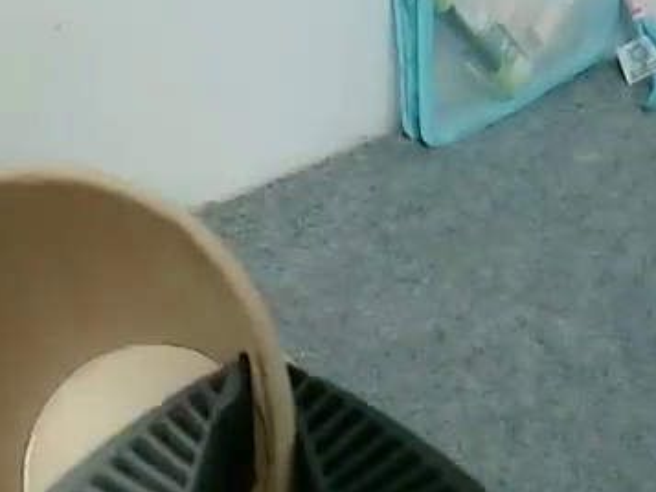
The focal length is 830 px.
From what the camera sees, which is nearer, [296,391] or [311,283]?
[296,391]

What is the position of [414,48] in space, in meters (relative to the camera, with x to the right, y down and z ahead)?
(0.054, -0.123, 0.517)

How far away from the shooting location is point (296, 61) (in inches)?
18.82

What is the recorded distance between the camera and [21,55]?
0.373 metres

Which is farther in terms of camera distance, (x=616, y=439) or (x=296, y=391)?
(x=616, y=439)

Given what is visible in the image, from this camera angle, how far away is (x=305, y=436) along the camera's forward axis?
110 mm

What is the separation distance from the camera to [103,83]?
408 millimetres

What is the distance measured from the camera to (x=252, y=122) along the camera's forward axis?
1.590ft

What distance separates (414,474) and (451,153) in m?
0.438

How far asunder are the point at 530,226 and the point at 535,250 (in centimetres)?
1.9

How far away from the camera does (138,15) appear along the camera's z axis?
399mm

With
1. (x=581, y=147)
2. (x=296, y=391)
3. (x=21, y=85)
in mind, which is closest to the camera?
(x=296, y=391)

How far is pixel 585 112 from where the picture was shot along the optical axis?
1.815ft

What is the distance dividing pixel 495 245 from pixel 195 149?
178 mm

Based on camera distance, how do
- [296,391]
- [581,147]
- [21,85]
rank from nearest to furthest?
[296,391] → [21,85] → [581,147]

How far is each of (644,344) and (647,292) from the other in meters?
0.036

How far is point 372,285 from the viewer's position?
1.484ft

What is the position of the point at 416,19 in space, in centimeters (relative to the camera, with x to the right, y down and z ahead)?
(5.3, -13.7, 50.2)

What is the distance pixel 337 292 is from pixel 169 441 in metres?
0.345

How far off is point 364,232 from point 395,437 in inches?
14.63

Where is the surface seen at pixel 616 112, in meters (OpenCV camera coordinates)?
(0.191, -0.088, 0.552)

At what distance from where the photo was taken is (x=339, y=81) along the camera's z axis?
50.7cm

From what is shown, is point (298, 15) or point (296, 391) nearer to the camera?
point (296, 391)
